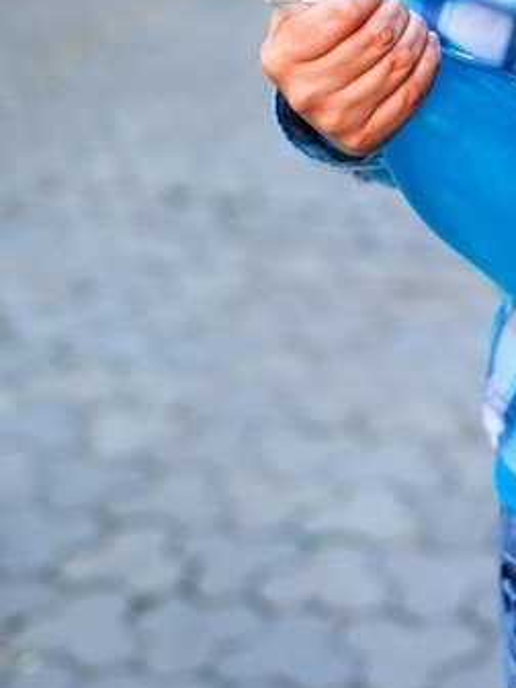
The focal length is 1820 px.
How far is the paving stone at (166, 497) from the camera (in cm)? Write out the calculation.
Edges: (110, 509), (221, 509)
True size ~ 23.1 cm
Size in pixels = 221 - 110 = 111 px
Distance = focal length * true size / size in pixels = 1820 * 23.1 / 111 = 378.8 cm
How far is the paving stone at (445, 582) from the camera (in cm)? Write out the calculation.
Edges: (394, 574), (496, 574)
True size ~ 19.9 cm
Size in pixels = 496 - 394 = 102 px
Distance = focal length * true size / size in pixels = 1820 * 19.9 / 102 = 355.1 cm
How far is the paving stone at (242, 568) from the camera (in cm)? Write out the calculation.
Edges: (190, 568), (296, 554)
True size ~ 21.0 cm
Size in pixels = sqrt((296 - 190)**2 + (568 - 554)**2) = 107 px
Distance = focal length * true size / size in pixels = 1820 * 21.0 / 107 = 357.2 cm
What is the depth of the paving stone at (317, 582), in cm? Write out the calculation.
Edges: (262, 586), (388, 594)
True size ~ 24.4 cm
Size in pixels = sqrt((388 - 262)**2 + (594 - 586)**2) = 126 px
Distance = focal length * true size / size in pixels = 1820 * 24.4 / 126 = 352.4 cm
